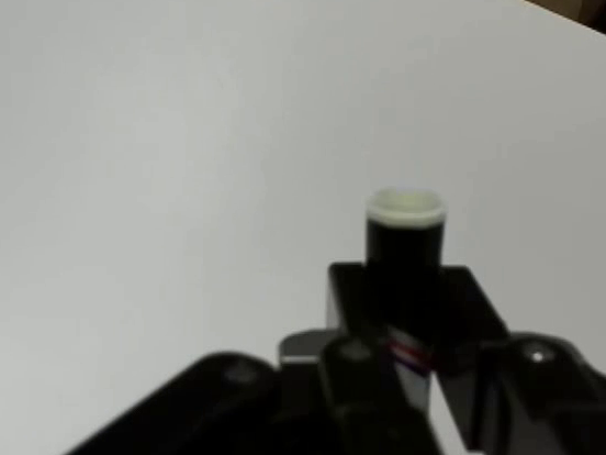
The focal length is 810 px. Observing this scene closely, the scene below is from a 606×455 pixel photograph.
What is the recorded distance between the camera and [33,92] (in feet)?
1.546

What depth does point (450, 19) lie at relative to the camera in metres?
0.629

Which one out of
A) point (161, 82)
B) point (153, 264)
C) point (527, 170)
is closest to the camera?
point (153, 264)

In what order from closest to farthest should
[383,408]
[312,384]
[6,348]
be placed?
1. [383,408]
2. [312,384]
3. [6,348]

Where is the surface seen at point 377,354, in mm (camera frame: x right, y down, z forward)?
(12, 20, 128)

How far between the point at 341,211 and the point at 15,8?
24.7 cm

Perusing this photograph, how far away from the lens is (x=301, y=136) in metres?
0.511

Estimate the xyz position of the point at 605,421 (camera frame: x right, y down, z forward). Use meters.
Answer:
(0.038, 0.025, 0.105)

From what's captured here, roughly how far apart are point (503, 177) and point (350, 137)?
106 mm

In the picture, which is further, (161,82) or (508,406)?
(161,82)

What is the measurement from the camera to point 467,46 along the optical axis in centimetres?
61.5

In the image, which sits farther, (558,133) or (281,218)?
(558,133)

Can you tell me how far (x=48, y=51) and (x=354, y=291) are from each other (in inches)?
15.71

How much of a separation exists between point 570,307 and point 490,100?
0.555ft

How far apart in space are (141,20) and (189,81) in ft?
0.201

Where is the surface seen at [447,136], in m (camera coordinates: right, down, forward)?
(0.096, -0.061, 0.549)

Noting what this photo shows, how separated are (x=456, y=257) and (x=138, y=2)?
0.890 ft

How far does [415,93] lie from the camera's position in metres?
0.566

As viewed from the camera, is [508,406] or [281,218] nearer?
[508,406]

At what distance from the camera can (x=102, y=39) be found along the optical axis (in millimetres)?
514

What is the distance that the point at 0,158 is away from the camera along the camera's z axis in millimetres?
438

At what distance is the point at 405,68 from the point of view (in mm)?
579

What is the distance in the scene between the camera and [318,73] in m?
0.551
